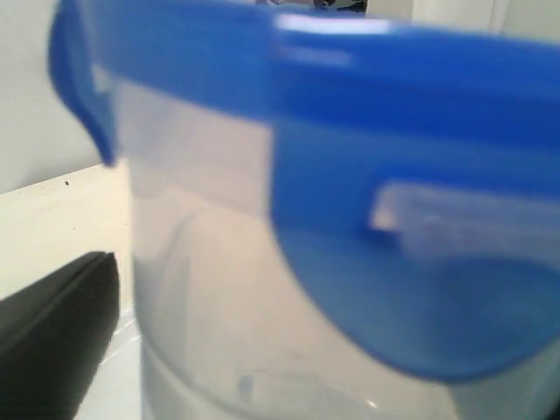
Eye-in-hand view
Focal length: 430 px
For this image, is the camera closer to the spot at pixel 19,240 or not, when compared with the spot at pixel 39,16? Write 1 for yes and 0 for no. -> 1
For this image, is the spot at pixel 67,180 less than 59 cm away from the camera? Write 1 for yes and 0 for no. -> 1
From the camera's point of view, is the spot at pixel 16,94 or the spot at pixel 31,303 farther away? -> spot at pixel 16,94
Give me the range from the camera to the spot at pixel 25,215. Give it in centimeters. -> 36.2
